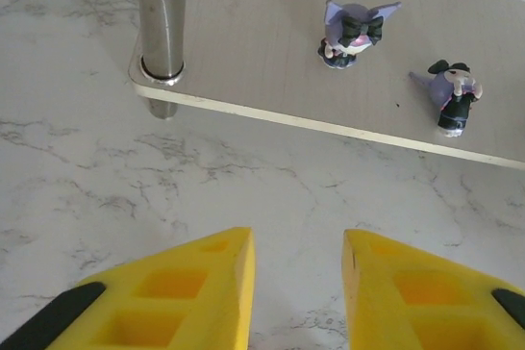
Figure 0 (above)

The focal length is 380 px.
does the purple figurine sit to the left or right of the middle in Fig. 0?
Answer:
Right.
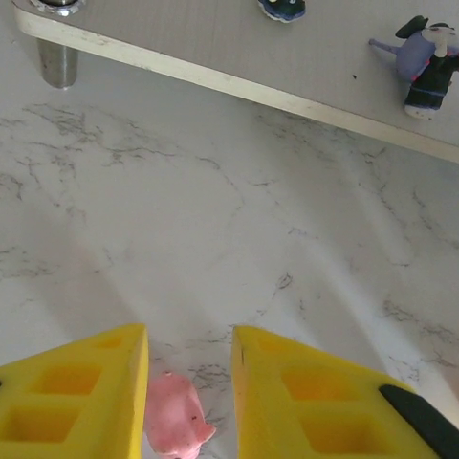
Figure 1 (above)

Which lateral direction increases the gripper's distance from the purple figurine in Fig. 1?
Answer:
Left.
